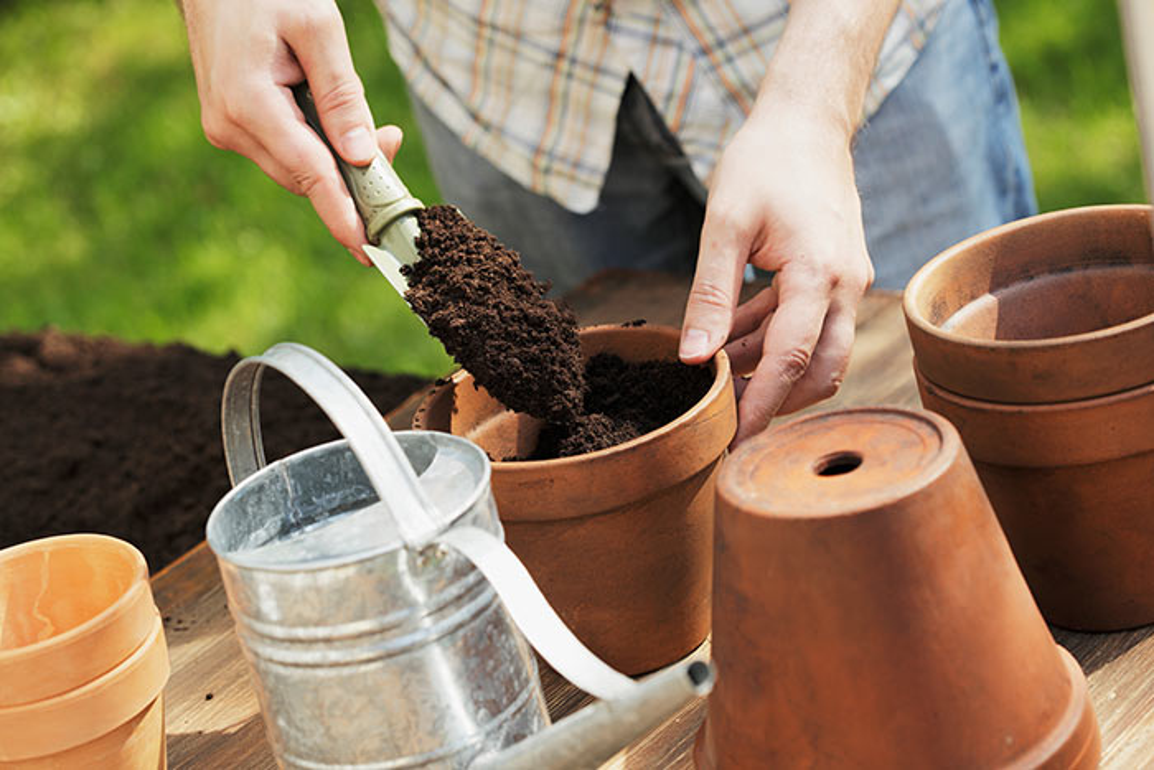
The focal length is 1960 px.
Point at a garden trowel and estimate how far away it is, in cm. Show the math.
Pixel: (376, 203)
Edge pixels: (305, 83), (408, 287)
Apparent size = sqrt((408 - 305)**2 + (287 - 83)**2) = 229 px
True size ~ 11.2 cm
Distance from the camera = focal length * true size / apparent size = 1960 * 11.2 / 229 = 95.9 cm
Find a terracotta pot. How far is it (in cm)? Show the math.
Pixel: (609, 508)
Edge pixels: (467, 373), (684, 653)
Apparent size = sqrt((684 - 467)**2 + (653 - 373)**2) = 354 px
True size ~ 15.4 cm
Distance from the camera = focal length * true size / apparent size = 1960 * 15.4 / 354 = 85.3 cm
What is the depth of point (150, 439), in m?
1.24
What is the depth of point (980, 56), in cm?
123.7
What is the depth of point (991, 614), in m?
0.72
